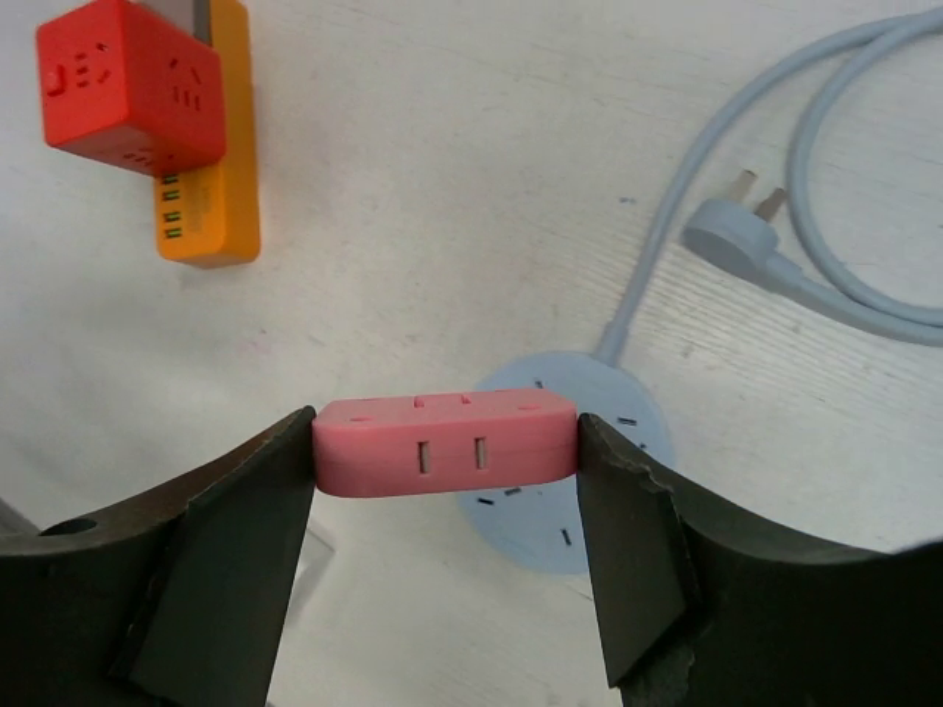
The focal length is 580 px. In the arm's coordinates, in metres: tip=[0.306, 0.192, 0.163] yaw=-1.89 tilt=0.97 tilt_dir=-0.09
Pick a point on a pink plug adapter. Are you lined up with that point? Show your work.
Pink plug adapter: pixel (503, 438)
Going straight down, the gripper lands at: (447, 426)
Gap right in the picture ~ 0.018 m
Gap up in the picture ~ -0.001 m
Picture right, in the arm's axes = (cos(yaw), sin(yaw)) = (cos(-1.89), sin(-1.89)) = (-0.314, -0.949)
Picture up, in the arm's axes = (-sin(yaw), cos(yaw)) = (0.949, -0.314)
Move = gap right * picture right + gap up * picture up = 0.018 * (-0.314, -0.949) + (-0.001) * (0.949, -0.314) = (-0.007, -0.017) m
Goal = tip + move = (0.306, 0.192) + (-0.007, -0.017) = (0.299, 0.175) m
Length of the move = sqrt((-0.007)**2 + (-0.017)**2) = 0.018 m
Lined up (within 0.02 m)? 0.018 < 0.02, so yes
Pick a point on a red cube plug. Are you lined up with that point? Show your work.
Red cube plug: pixel (128, 84)
Going straight down, the gripper lands at: (447, 426)
Gap right in the picture ~ -0.172 m
Gap up in the picture ~ 0.145 m
Picture right, in the arm's axes = (cos(yaw), sin(yaw)) = (cos(-1.89), sin(-1.89)) = (-0.314, -0.949)
Picture up, in the arm's axes = (-sin(yaw), cos(yaw)) = (0.949, -0.314)
Move = gap right * picture right + gap up * picture up = -0.172 * (-0.314, -0.949) + 0.145 * (0.949, -0.314) = (0.192, 0.118) m
Goal = tip + move = (0.306, 0.192) + (0.192, 0.118) = (0.498, 0.310) m
Length of the move = sqrt(0.192**2 + 0.118**2) = 0.225 m
Lined up (within 0.02 m)? 0.225 >= 0.02, so no
